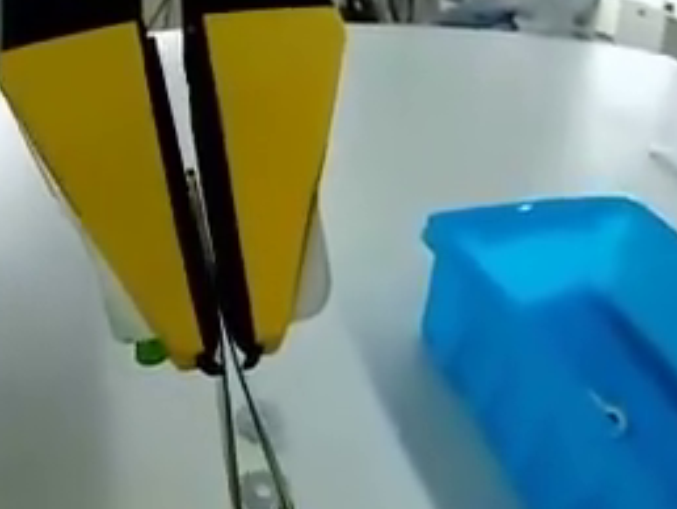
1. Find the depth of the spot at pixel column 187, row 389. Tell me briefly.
Somewhere near 19.2 cm.
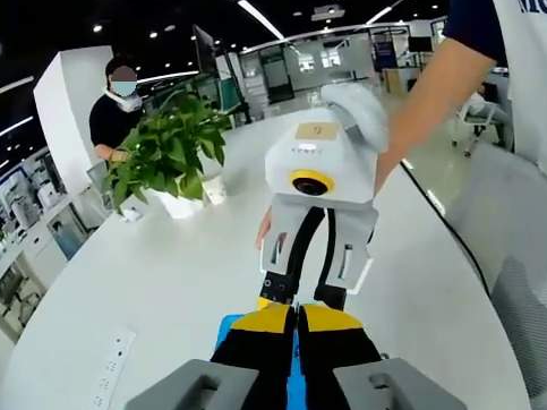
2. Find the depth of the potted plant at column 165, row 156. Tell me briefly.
Somewhere near 54.1 cm.
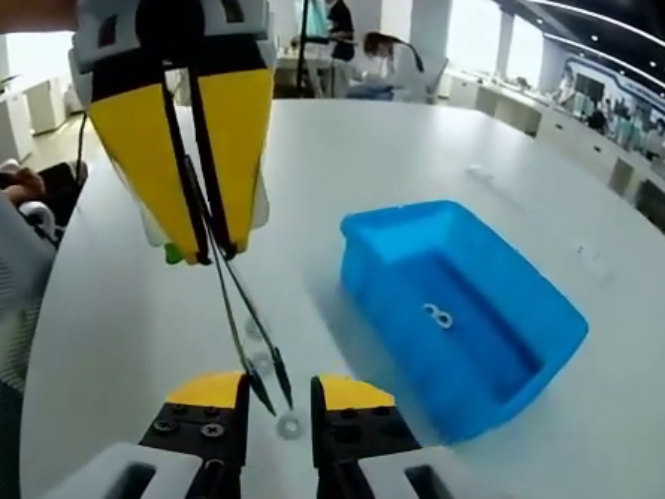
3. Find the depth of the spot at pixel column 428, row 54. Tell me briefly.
Somewhere near 203.7 cm.
